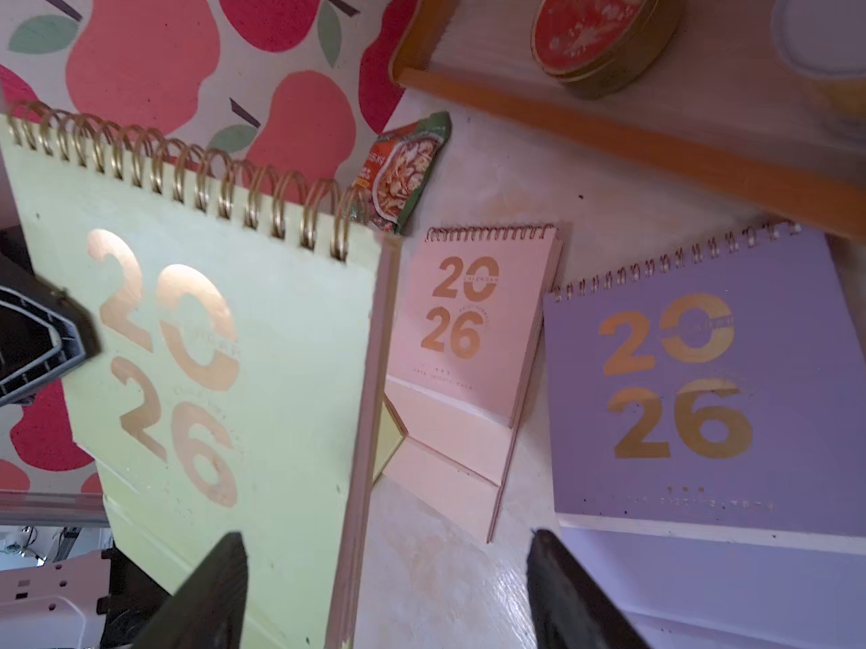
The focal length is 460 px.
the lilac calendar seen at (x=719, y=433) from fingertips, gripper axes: Right 6.6 inches, down 2.7 inches and forward 4.5 inches
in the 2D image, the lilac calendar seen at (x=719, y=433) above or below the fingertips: Above
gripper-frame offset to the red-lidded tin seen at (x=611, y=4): Right 6.0 inches, up 4.6 inches and forward 11.7 inches
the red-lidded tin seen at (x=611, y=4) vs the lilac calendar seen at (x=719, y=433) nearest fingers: The lilac calendar
